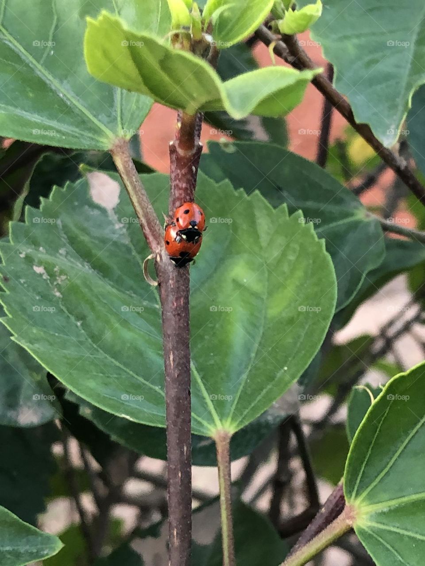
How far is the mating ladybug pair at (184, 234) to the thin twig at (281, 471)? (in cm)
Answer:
Approximately 10.3cm
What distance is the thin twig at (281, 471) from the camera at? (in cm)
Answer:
Approximately 20.4cm
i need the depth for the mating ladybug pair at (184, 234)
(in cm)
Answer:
Approximately 12.0cm
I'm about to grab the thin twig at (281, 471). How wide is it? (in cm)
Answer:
Approximately 0.3cm
